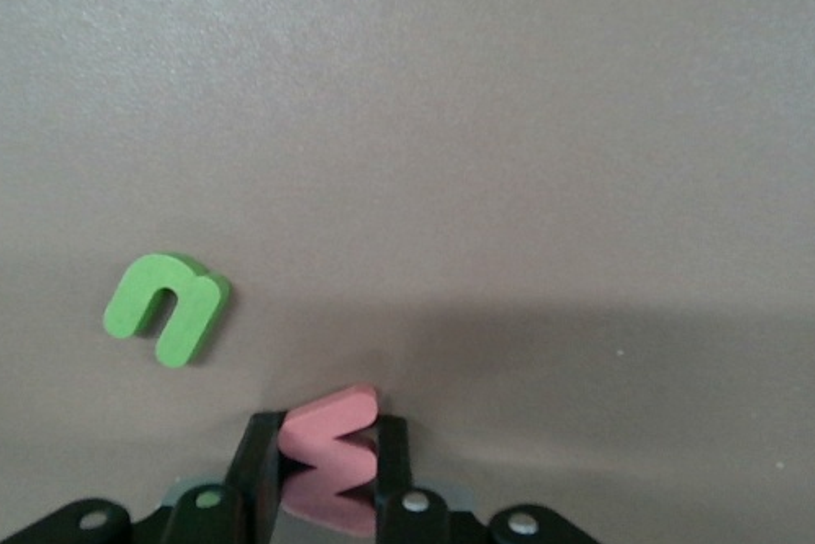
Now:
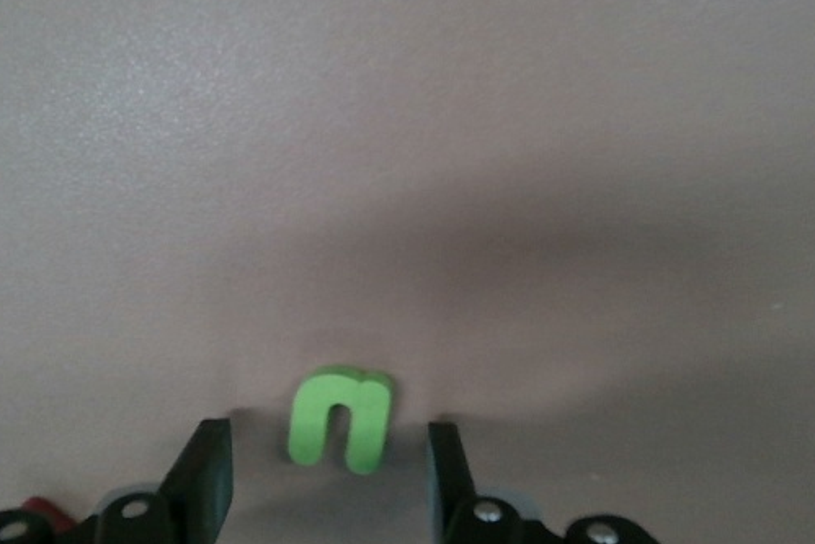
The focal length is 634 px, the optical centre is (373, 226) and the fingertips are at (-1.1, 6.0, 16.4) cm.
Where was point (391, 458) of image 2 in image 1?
[202, 363]
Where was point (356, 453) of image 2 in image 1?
[168, 341]
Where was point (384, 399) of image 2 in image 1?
[214, 299]
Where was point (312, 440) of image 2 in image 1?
[130, 315]
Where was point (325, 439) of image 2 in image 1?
[143, 318]
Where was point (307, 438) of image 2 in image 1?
[126, 312]
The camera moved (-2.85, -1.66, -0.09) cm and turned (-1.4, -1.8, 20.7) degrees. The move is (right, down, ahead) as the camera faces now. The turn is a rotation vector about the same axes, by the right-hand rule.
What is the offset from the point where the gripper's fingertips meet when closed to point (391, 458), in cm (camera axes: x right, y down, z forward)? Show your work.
Same point in image 1: (202, 363)
Lens distortion: small
With the camera's turn undone = (202, 363) rotated by (1.4, 1.8, -20.7) degrees = (279, 394)
Disparity in x = 279 - 391 = -112 px
Pixels from centre = 279 - 373 = -94 px
Depth = (focal length * move right - pixels from centre * move ahead) / disparity = (634 * (-2.85) - (-94) * (-0.09)) / (-112) = (-1806.9 - 8.46) / (-112) = -1815.36 / (-112) = 16.2 cm
Right of the camera = (x - centre x) * depth / focal length = (391 - 373) * 16.2 / 634 = 0.5 cm
Down from the camera = (y - centre y) * depth / focal length = (458 - 226) * 16.2 / 634 = 5.9 cm
From the fingertips = (right, down, depth) - fingertips = (0.5, 5.9, 16.2) - (-1.1, 6.0, 16.4) = (1.6, -0.1, -0.2) cm
Is that point where the fingertips would close? yes
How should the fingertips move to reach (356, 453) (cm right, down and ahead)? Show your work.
Same point in image 1: (168, 341)
Lens distortion: small
With the camera's turn undone = (168, 341) rotated by (1.4, 1.8, -20.7) degrees = (241, 385)
Disparity in x = 241 - 356 = -115 px
Pixels from centre = 241 - 373 = -132 px
Depth = (focal length * move right - pixels from centre * move ahead) / disparity = (634 * (-2.85) - (-132) * (-0.09)) / (-115) = (-1806.9 - 11.88) / (-115) = -1818.78 / (-115) = 15.8 cm
Right of the camera = (x - centre x) * depth / focal length = (356 - 373) * 15.8 / 634 = -0.4 cm
Down from the camera = (y - centre y) * depth / focal length = (453 - 226) * 15.8 / 634 = 5.7 cm
From the fingertips = (right, down, depth) - fingertips = (-0.4, 5.7, 15.8) - (-1.1, 6.0, 16.4) = (0.7, -0.3, -0.6) cm
Is that point where the fingertips would close? yes
